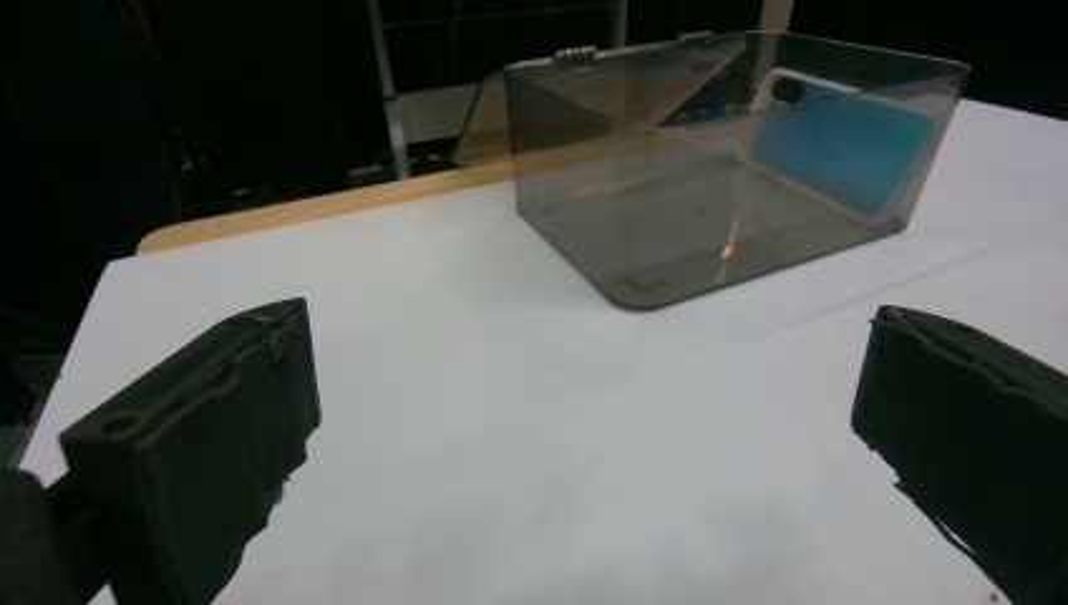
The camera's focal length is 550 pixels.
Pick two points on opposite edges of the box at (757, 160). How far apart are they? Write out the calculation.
Physical span ≈ 25.4 cm
Opposite edges: (518, 190), (940, 138)
Apparent span = √((940 − 518)² + (190 − 138)²) = 425 px
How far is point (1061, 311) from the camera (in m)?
0.280
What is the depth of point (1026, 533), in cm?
6.6
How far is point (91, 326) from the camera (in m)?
0.303
